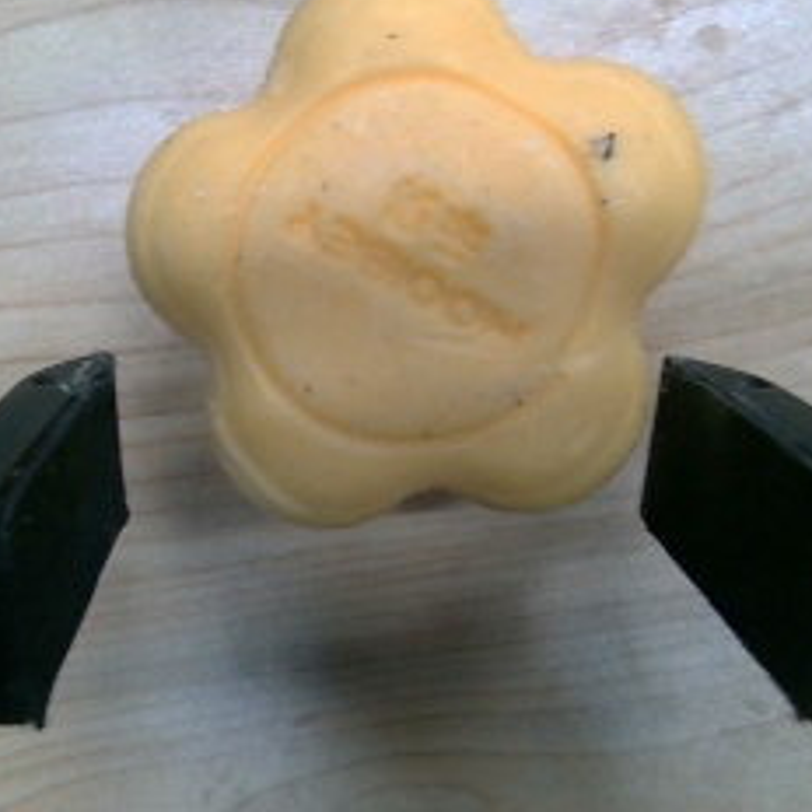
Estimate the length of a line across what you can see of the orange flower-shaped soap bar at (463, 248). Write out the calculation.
True size ≈ 5.4 cm
Edge pixels: (131, 248), (684, 248)
Apparent size = 684 − 131 = 553 px
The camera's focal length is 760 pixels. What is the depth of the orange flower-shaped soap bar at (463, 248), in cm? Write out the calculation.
Distance = focal length × true size / apparent size = 760 × 5.4 / 553 = 7.4 cm
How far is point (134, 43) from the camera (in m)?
0.111
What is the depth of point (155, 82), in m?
0.112
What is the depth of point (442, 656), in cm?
11.8
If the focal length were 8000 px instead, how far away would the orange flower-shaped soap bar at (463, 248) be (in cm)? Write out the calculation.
Distance = focal length × true size / apparent size = 8000 × 5.4 / 553 = 78.1 cm
